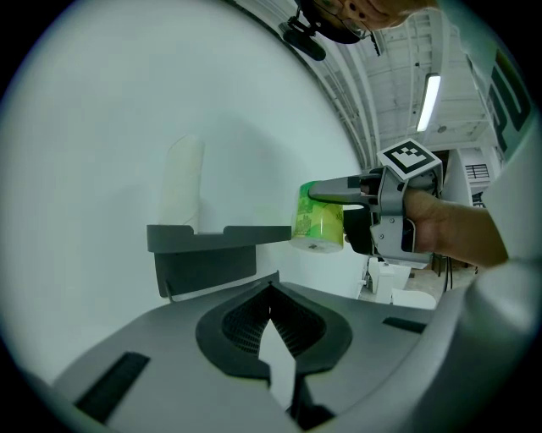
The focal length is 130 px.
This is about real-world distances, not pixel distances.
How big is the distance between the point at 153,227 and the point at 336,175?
81.6 centimetres

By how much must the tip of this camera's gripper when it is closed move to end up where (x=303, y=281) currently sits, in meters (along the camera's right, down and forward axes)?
(0.086, 0.137, 0.242)

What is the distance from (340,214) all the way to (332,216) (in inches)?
0.72

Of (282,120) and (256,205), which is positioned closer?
(256,205)

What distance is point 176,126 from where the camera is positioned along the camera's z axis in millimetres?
144

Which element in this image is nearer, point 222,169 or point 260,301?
point 260,301

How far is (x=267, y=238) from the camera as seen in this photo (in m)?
0.144

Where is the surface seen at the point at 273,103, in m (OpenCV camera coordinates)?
(0.003, -0.355, 0.318)

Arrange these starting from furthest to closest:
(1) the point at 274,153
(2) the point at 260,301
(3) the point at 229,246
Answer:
(1) the point at 274,153, (3) the point at 229,246, (2) the point at 260,301

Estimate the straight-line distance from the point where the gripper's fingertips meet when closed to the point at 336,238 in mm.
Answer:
114

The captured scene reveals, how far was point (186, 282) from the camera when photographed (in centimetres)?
14.8

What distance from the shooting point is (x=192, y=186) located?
0.351 ft

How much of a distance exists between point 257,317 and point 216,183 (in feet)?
0.622

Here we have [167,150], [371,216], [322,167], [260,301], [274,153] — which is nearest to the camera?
[260,301]

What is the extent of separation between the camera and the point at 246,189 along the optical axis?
23.7 cm

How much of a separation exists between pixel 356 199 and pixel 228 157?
0.718ft

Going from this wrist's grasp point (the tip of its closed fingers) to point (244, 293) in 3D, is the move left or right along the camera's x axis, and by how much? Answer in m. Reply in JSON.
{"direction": "left", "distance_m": 0.027}

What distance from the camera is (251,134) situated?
251mm

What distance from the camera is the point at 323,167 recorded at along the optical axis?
21.33 inches

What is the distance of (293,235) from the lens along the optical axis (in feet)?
0.639

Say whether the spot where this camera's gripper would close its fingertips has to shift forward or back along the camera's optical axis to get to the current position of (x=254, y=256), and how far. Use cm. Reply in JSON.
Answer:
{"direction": "forward", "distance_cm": 12.6}

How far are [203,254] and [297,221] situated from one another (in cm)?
15.1

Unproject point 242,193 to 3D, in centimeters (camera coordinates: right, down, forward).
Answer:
(-5.4, -4.5, 23.0)

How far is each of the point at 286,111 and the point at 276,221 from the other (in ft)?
1.287

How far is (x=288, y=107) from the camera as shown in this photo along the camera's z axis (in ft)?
1.243

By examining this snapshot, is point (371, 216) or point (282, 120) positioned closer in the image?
point (371, 216)

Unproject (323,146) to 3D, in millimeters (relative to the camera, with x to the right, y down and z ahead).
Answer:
(269, -369, 586)
